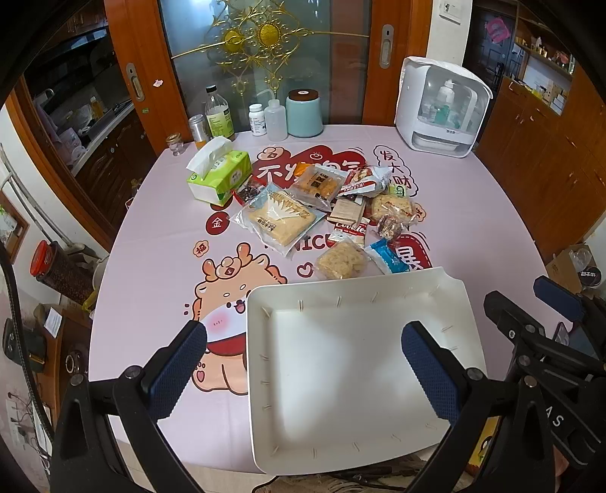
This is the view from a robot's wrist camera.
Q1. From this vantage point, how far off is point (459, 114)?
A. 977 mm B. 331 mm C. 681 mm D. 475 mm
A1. D

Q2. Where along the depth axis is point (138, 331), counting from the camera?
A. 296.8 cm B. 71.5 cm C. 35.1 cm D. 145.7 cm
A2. C

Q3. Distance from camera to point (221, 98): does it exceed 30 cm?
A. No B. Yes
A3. B

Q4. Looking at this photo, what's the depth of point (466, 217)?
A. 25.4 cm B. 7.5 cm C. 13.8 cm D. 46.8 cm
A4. D

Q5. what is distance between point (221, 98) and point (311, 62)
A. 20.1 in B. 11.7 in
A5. B

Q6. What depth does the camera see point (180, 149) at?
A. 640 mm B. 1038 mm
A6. A

